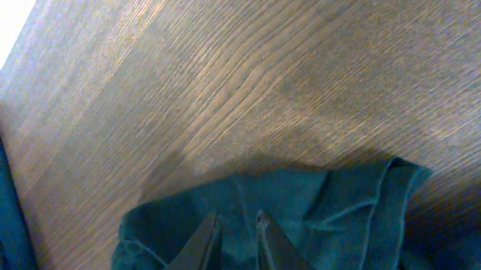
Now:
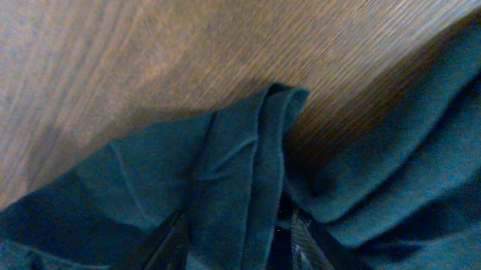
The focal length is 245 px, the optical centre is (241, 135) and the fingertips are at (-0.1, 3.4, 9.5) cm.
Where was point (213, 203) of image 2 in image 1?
[324, 253]
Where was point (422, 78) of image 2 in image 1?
out of view
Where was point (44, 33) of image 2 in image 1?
[195, 80]
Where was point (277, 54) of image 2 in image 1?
[399, 131]
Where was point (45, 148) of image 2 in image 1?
[167, 168]
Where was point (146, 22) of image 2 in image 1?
[281, 87]
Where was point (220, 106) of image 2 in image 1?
[334, 165]
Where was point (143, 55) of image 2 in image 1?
[273, 111]
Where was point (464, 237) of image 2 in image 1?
out of view
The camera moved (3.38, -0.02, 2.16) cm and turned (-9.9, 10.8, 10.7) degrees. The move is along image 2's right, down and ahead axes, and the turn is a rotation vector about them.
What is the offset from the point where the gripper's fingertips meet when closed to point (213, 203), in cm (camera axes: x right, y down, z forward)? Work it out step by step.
Same point in image 1: (324, 253)
Lens distortion: small
Corrected for the turn = (324, 253) rotated by (9.9, -10.8, -10.7) degrees = (286, 189)
Shift in x = 286 - 213 = 73 px
Pixels from centre = 286 - 241 = 45 px
Depth = (focal length · move right - pixels from centre · move ahead) / shift = (245 · 3.38 - 45 · 2.16) / 73 = (828.1 - 97.2) / 73 = 730.9 / 73 = 10.0 cm
Right of the camera = (x - centre x) · depth / focal length = (213 - 241) · 10.0 / 245 = -1.1 cm
Down from the camera = (y - centre y) · depth / focal length = (203 - 135) · 10.0 / 245 = 2.8 cm
From the fingertips = (right, down, depth) - fingertips = (-1.1, 2.8, 10.0) - (-0.1, 3.4, 9.5) = (-1.0, -0.6, 0.5) cm
Between the fingers? maybe
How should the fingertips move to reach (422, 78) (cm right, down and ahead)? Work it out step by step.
Same point in image 1: out of view, so can't triangulate
Estimated depth ≈ 8.8 cm
Right of the camera ≈ 6.6 cm
Down from the camera ≈ -2.1 cm
From the fingertips = (right, down, depth) - fingertips = (6.6, -2.1, 8.8) - (-0.1, 3.4, 9.5) = (6.7, -5.5, -0.7) cm
Between the fingers? no
